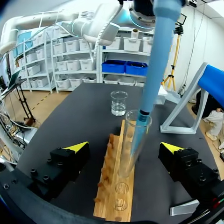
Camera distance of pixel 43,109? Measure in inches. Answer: Maybe 67.0 in.
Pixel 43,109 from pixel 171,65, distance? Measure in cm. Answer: 267.2 cm
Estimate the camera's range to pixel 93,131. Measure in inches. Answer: 13.0 in from the camera.
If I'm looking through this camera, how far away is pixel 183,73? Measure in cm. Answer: It's 180.7 cm away.
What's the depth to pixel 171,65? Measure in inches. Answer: Looks like 57.1 in.
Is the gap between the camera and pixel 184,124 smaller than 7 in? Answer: no
